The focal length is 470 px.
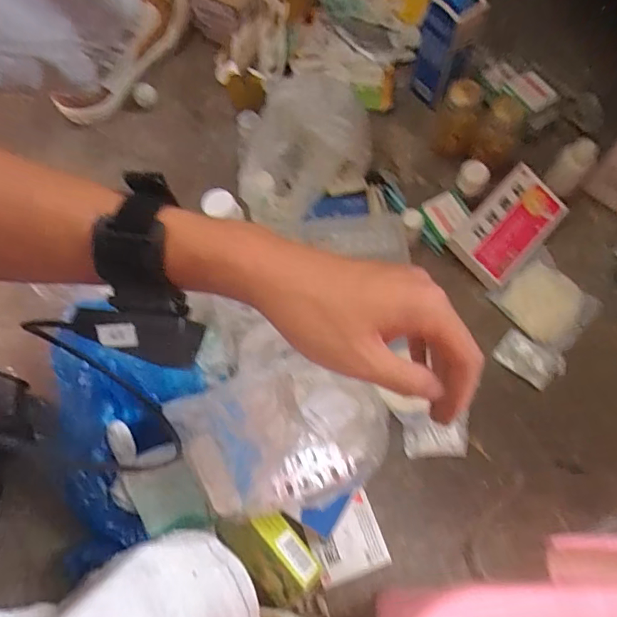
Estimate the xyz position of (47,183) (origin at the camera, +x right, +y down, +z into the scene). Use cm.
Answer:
(-13.5, -6.5, 24.5)

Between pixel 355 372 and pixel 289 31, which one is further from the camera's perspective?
pixel 289 31

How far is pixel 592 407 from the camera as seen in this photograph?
50.9 centimetres

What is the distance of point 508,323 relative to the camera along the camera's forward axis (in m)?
0.543

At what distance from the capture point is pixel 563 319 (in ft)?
1.765

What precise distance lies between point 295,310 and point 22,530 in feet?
1.415

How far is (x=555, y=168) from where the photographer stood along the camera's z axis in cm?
56.3

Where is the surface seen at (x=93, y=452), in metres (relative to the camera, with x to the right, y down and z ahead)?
(-0.216, 0.145, 0.468)

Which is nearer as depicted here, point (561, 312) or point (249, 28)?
point (561, 312)

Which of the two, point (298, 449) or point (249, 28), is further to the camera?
point (249, 28)

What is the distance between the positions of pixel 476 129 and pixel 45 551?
0.676 m

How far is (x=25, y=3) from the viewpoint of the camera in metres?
0.436

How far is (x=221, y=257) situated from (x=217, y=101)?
51.3 cm

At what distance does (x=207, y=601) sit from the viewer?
320 mm

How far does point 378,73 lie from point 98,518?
0.654 meters

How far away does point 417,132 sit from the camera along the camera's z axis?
621mm

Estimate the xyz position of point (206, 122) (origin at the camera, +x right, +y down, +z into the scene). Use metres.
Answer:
(-0.148, -0.271, 0.692)

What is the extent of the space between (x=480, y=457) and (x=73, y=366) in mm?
428

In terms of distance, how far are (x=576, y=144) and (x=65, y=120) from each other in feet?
2.222

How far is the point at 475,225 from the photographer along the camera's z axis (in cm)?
55.8

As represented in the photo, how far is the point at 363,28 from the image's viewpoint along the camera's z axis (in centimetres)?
69.1

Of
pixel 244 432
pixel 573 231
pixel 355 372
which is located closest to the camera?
pixel 355 372

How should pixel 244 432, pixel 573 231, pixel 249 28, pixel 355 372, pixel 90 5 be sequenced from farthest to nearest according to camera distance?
1. pixel 249 28
2. pixel 573 231
3. pixel 90 5
4. pixel 244 432
5. pixel 355 372
